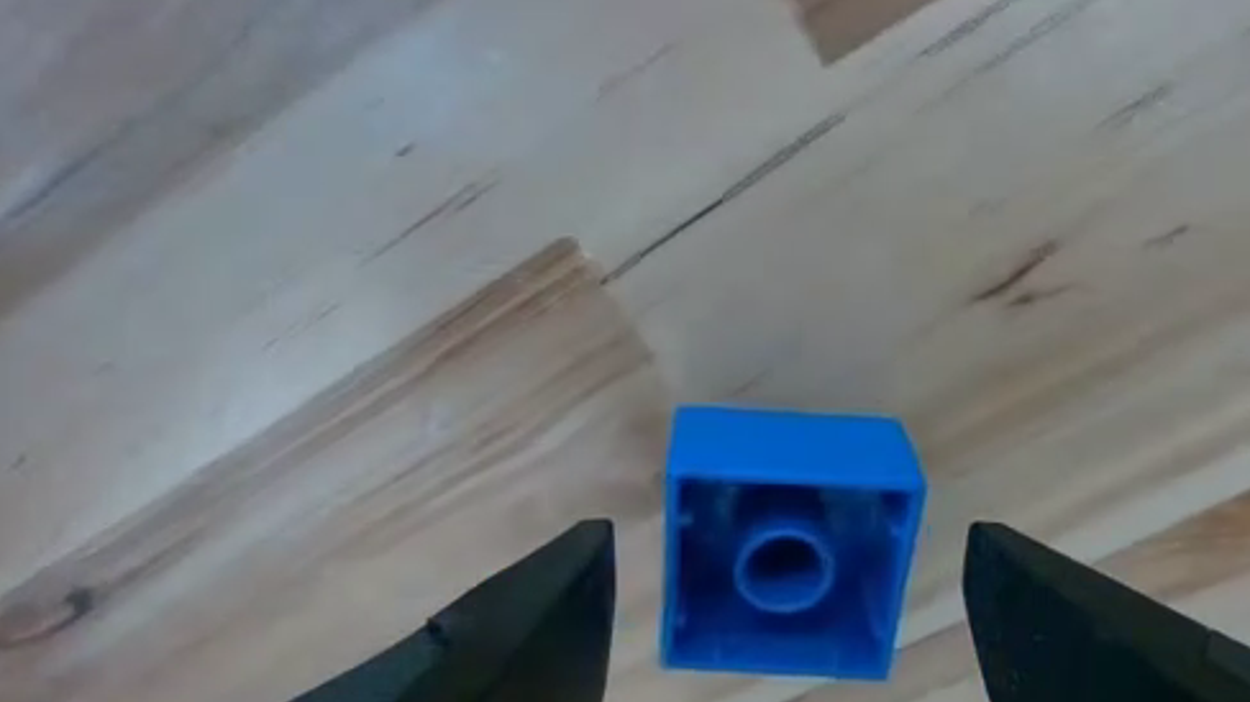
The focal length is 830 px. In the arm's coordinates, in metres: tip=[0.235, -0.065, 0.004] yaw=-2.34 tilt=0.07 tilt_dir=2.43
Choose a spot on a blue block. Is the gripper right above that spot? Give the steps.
Blue block: at (785, 546)
Spot straight below the gripper: (802, 553)
Gap right in the image ~ -0.002 m
Gap up in the image ~ -0.002 m
Image right, in the arm's axes = (cos(yaw), sin(yaw)) = (cos(-2.34), sin(-2.34)) = (-0.696, -0.718)
Image up, in the arm's axes = (-sin(yaw), cos(yaw)) = (0.718, -0.696)
Move = gap right * image right + gap up * image up = -0.002 * (-0.696, -0.718) + (-0.002) * (0.718, -0.696) = (0.000, 0.003) m
Goal = tip + move = (0.235, -0.065) + (0.000, 0.003) = (0.235, -0.062) m
Length of the move = sqrt(0.000**2 + 0.003**2) = 0.003 m
Lined up (within 0.02 m)? 0.003 < 0.02, so yes
